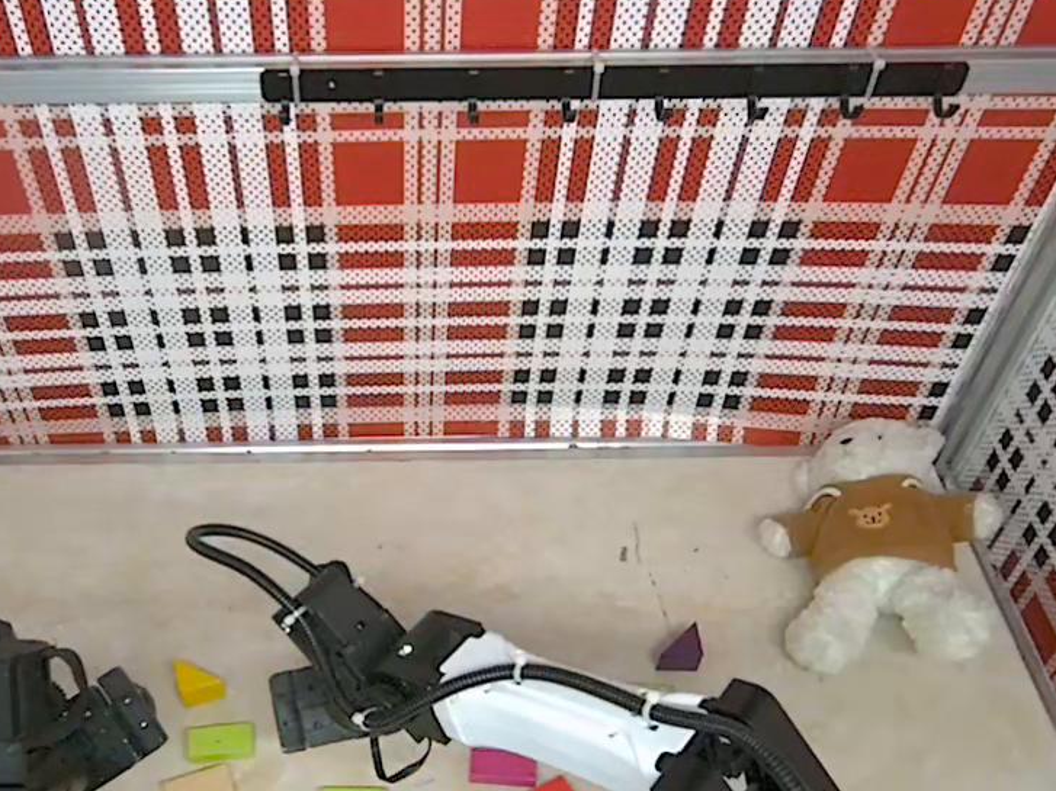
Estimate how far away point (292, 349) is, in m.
1.188
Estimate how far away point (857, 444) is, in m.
1.096
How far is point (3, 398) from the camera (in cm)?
122.6
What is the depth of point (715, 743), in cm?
59.3
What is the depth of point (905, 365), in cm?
119.1
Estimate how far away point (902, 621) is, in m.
1.004
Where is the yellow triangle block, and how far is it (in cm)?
(195, 687), 102.4 cm
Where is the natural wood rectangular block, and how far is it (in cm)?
(205, 785), 96.6 cm
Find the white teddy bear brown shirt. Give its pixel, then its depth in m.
(883, 536), 1.058 m
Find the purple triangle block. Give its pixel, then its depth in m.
(684, 655), 1.034 m
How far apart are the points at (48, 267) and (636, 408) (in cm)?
68.0
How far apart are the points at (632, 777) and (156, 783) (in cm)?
52.6
